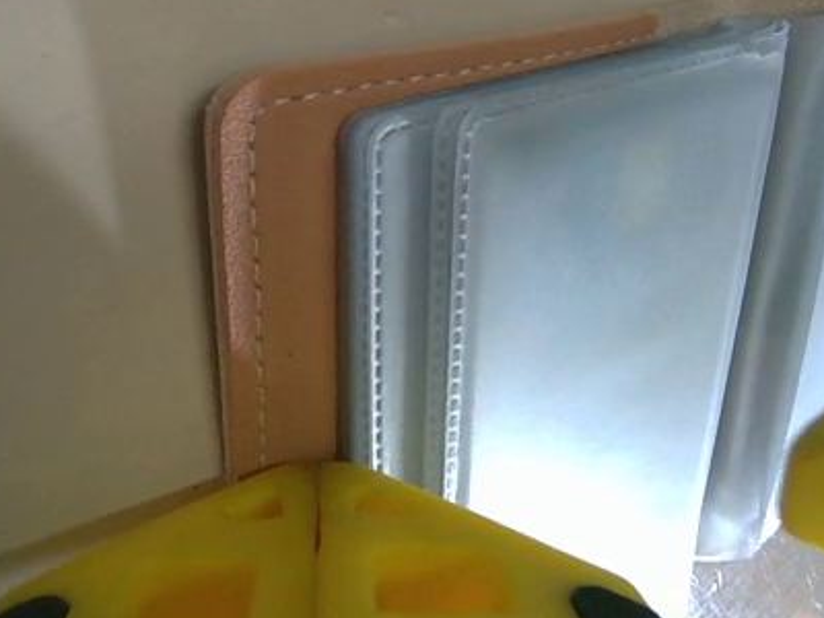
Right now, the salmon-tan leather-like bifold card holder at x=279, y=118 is 4.6 centimetres from the gripper tips.
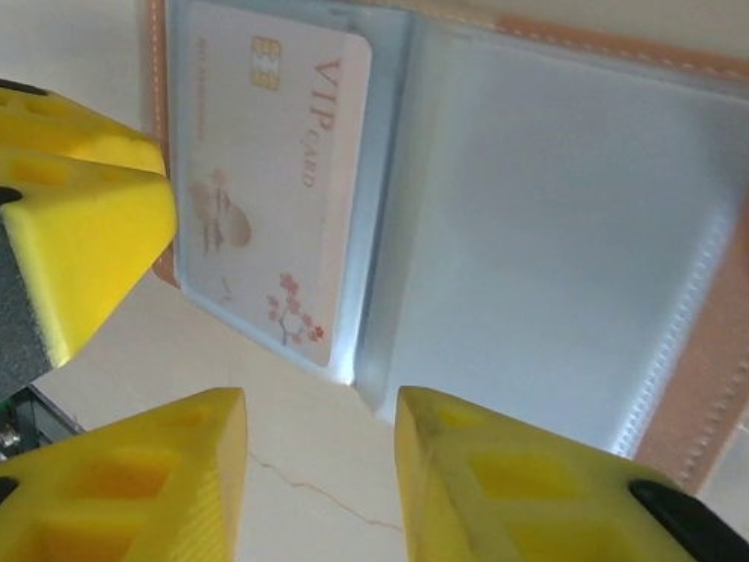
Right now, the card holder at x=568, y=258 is 5.9 centimetres from the gripper tips.
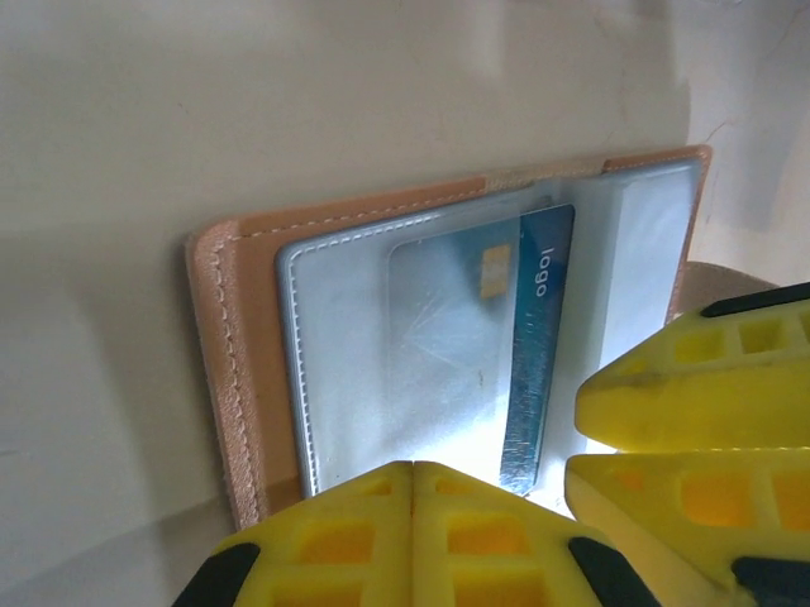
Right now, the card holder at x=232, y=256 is 5.4 centimetres from the gripper tips.
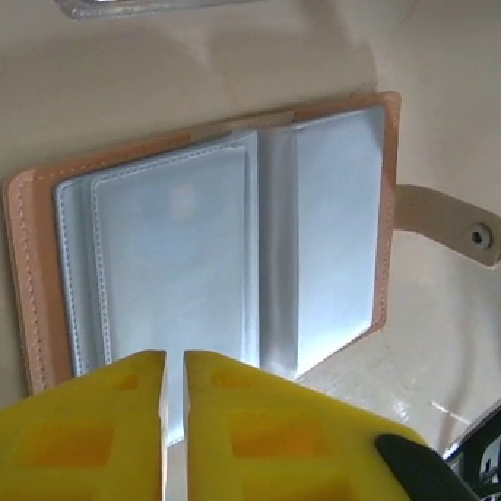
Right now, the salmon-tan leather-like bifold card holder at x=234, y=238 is 9.1 centimetres from the gripper tips.
